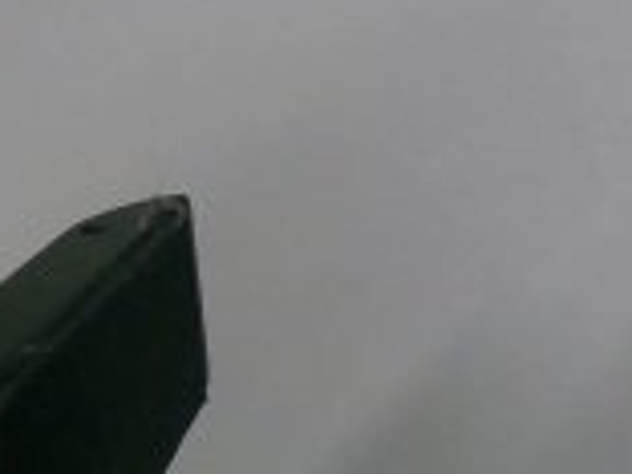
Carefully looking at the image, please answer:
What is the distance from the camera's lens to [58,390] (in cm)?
7.2

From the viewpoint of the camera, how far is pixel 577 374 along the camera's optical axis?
12.9 cm

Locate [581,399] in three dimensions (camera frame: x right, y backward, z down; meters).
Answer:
(0.039, -0.127, 0.024)

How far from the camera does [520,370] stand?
13.2cm

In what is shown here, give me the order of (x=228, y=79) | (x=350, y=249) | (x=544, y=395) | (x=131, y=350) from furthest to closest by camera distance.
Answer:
(x=228, y=79), (x=350, y=249), (x=544, y=395), (x=131, y=350)

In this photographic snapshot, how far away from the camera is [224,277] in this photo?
15.5 cm

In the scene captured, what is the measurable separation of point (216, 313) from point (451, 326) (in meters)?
0.04

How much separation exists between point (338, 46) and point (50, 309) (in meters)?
0.11

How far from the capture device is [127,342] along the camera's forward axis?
0.08 m

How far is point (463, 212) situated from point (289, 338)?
3.5 cm

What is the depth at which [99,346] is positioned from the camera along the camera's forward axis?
0.08 m

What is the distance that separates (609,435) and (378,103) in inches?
2.90

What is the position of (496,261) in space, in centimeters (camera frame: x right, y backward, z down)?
(3.0, -14.2, 0.4)

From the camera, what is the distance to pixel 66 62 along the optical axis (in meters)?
0.19

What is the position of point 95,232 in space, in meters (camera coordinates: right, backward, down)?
(-0.020, -0.090, -0.001)

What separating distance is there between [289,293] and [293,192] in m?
0.02

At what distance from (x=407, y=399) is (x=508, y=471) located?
1.9 centimetres

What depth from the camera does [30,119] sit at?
18.5 centimetres

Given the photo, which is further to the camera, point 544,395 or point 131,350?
point 544,395

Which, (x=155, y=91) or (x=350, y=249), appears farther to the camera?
(x=155, y=91)

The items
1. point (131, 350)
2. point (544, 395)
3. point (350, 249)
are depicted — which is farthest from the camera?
point (350, 249)

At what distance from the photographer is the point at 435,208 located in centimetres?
15.0

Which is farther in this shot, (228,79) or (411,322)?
(228,79)
